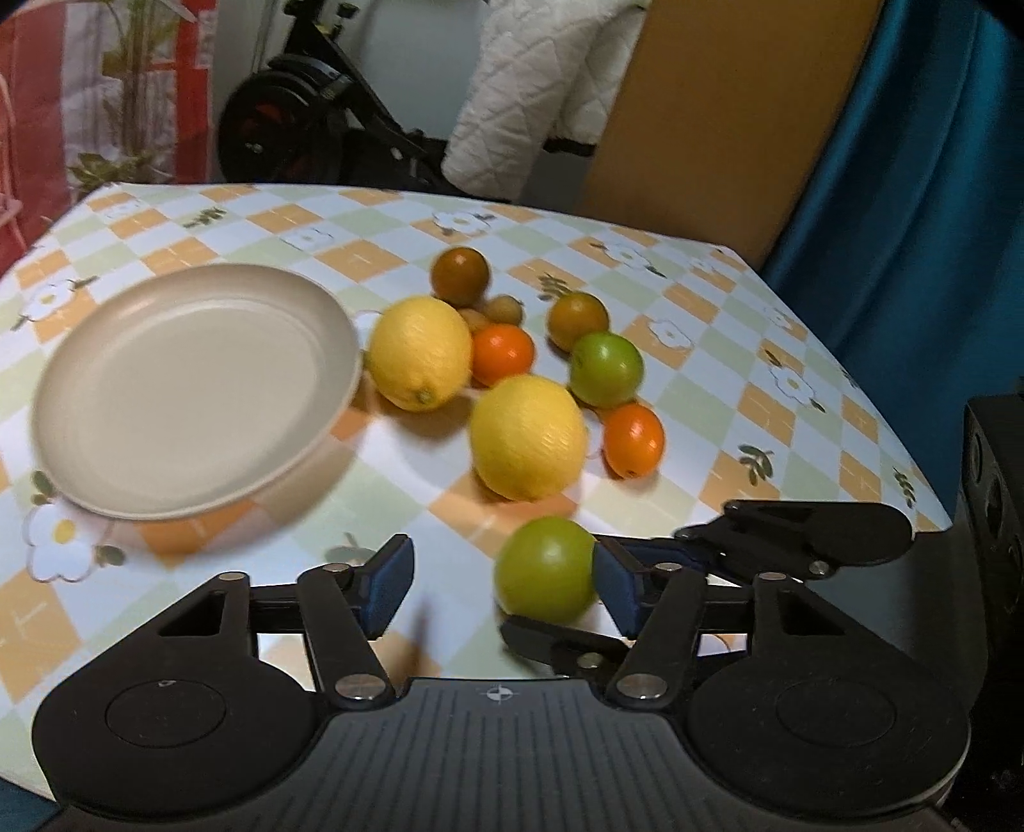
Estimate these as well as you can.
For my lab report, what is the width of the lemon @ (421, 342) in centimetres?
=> 5.4 centimeters
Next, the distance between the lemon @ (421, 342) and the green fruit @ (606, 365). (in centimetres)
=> 11.0 centimeters
